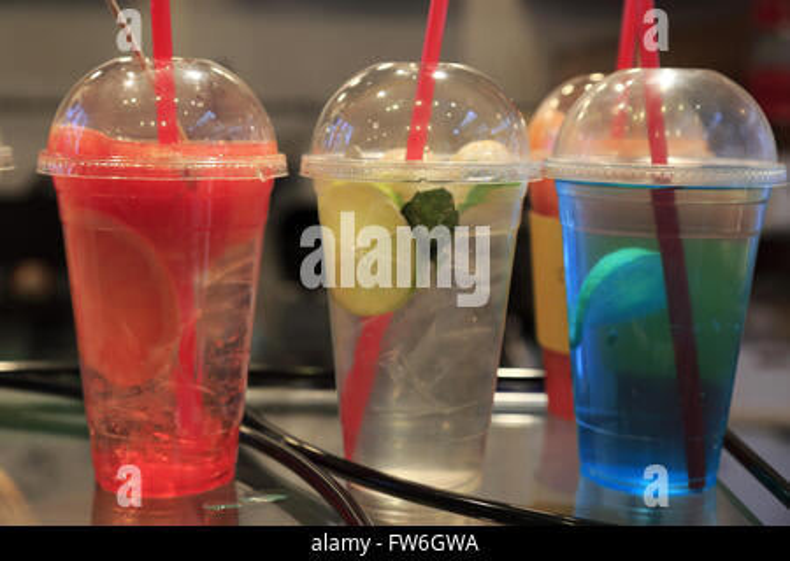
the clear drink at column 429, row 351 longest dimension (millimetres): 120
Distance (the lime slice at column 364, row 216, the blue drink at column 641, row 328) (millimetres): 120
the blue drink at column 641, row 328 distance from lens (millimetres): 569
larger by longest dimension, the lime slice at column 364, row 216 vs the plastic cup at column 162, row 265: plastic cup
